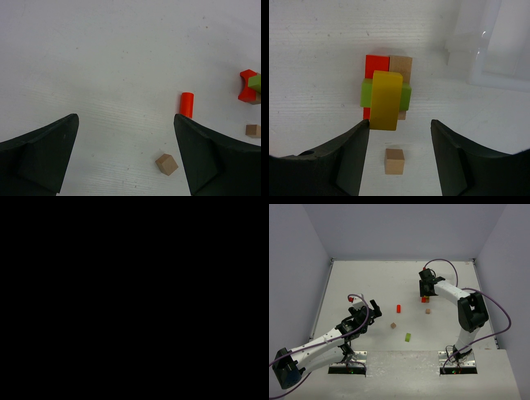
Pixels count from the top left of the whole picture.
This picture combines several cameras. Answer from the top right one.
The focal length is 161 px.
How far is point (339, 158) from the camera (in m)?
0.076
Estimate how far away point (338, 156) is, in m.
0.075
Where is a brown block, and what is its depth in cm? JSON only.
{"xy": [401, 67], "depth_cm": 17.7}
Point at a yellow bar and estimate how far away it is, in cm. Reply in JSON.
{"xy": [386, 100], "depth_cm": 13.8}
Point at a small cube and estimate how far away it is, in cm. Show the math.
Location: (394, 161)
Opposite edges: (394, 149), (394, 174)
Size in the image = 174 - 149 = 25 px
True size: about 3.4 cm
Depth = focal length * true size / size in the image = 161 * 3.4 / 25 = 21.9 cm
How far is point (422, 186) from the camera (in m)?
0.264
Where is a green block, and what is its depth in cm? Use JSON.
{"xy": [406, 98], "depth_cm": 16.6}
